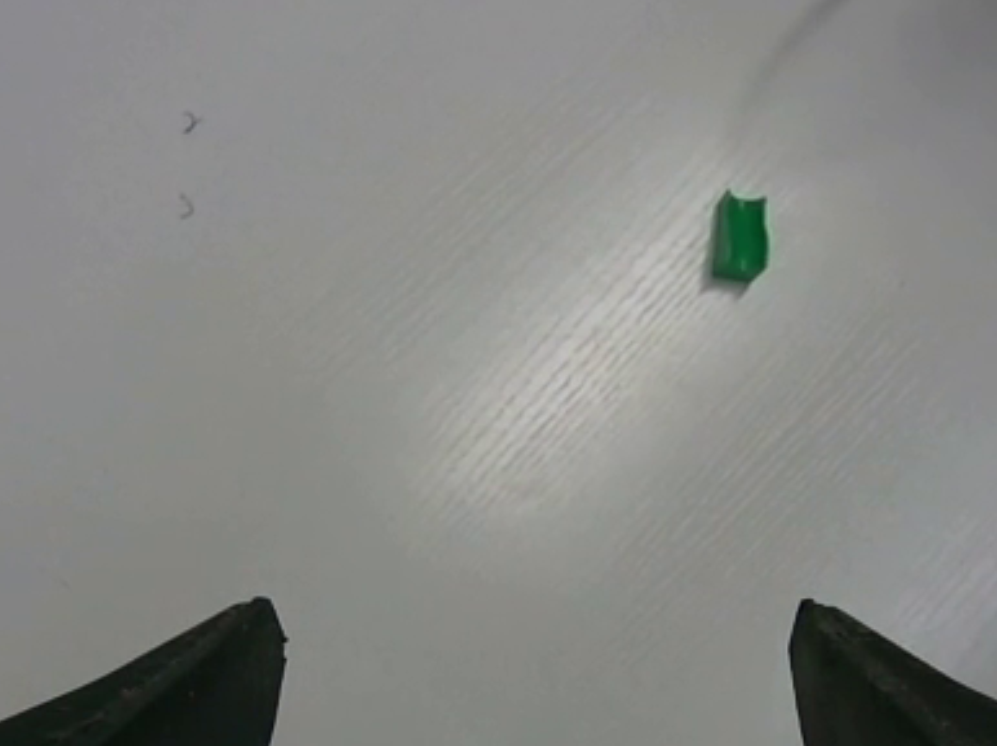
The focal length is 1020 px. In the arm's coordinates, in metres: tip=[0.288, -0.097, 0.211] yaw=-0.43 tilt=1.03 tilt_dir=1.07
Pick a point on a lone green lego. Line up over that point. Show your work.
Lone green lego: pixel (740, 236)
Going straight down, the gripper lands at: (491, 652)
Error right in the picture ≈ 0.091 m
Error up in the picture ≈ 0.150 m
Picture right, in the arm's axes = (cos(yaw), sin(yaw)) = (cos(-0.43), sin(-0.43)) = (0.909, -0.417)
Picture up, in the arm's axes = (-sin(yaw), cos(yaw)) = (0.417, 0.909)
Move = error right * picture right + error up * picture up = 0.091 * (0.909, -0.417) + 0.150 * (0.417, 0.909) = (0.145, 0.098) m
Goal = tip + move = (0.288, -0.097) + (0.145, 0.098) = (0.433, 0.001) m
Length of the move = sqrt(0.145^2 + 0.098^2) = 0.175 m
Lined up before the move (within 0.02 m)? 0.175 >= 0.02, so no
